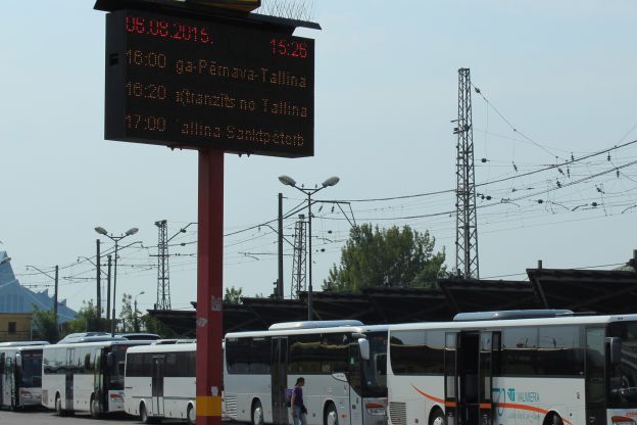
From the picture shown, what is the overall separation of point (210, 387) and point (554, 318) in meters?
20.3

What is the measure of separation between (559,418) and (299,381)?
34.6ft

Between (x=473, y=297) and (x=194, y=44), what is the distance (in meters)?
41.0

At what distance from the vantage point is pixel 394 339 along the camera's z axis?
37742mm

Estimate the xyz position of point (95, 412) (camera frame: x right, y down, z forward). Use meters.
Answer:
(-9.15, 8.20, 58.54)

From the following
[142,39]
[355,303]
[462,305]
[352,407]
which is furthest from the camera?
[355,303]

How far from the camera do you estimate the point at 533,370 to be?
3100cm

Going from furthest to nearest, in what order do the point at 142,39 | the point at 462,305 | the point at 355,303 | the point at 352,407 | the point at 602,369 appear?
the point at 355,303 > the point at 462,305 > the point at 352,407 > the point at 602,369 > the point at 142,39

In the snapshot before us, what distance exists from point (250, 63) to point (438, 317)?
50.8 meters

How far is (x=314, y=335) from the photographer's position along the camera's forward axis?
41.4 m

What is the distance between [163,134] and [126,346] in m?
46.4

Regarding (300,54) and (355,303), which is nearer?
(300,54)

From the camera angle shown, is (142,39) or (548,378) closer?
(142,39)

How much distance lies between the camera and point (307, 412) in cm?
4227

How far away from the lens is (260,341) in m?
44.8

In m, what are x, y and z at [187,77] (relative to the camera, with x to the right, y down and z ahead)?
(-1.06, -1.10, 11.47)

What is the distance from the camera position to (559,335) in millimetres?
30122

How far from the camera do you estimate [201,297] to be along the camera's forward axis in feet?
37.6

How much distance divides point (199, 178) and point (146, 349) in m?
42.0

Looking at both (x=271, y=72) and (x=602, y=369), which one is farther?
(x=602, y=369)

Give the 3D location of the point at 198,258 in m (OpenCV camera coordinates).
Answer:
(-0.98, 0.38, 11.64)

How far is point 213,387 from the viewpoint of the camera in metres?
11.3

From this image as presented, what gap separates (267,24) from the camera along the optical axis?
1212cm
